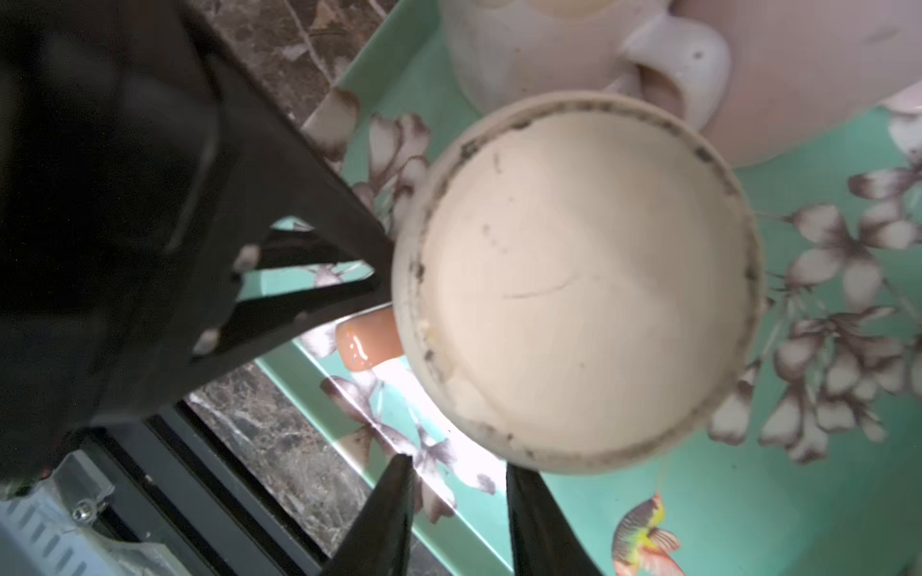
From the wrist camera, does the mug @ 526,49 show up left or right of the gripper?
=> right
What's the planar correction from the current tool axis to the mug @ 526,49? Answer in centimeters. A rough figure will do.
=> right by 2cm, then up by 11cm
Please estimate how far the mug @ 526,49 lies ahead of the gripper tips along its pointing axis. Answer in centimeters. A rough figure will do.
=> 6cm
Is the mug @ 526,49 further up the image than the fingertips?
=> yes
